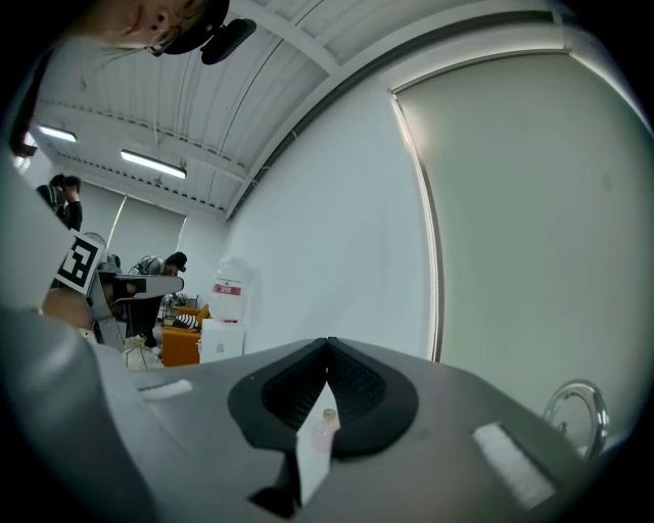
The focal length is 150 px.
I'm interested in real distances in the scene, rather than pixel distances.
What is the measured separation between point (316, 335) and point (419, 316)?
348 mm

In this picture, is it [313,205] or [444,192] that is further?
[313,205]

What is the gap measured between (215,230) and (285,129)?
9.530 ft

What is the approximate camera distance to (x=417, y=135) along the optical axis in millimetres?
510

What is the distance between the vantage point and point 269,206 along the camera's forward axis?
4.016 feet

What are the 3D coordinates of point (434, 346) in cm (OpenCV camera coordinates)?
(26.6, 22.0, 32.3)

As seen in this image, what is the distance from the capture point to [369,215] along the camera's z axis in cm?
46.7

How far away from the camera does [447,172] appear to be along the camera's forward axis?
410 millimetres

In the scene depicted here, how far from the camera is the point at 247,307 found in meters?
1.010

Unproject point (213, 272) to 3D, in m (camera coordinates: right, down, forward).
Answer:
(-2.528, 0.235, 2.834)

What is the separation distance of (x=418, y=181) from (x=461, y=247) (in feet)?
0.775

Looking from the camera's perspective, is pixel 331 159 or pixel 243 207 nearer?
pixel 331 159

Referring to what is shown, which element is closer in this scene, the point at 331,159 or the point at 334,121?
the point at 331,159

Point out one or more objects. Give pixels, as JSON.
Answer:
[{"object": "bottle", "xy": [324, 429]}]

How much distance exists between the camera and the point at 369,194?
484 millimetres

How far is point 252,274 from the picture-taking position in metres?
1.069

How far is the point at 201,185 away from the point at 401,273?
3.434 meters

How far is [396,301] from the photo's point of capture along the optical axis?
349 mm
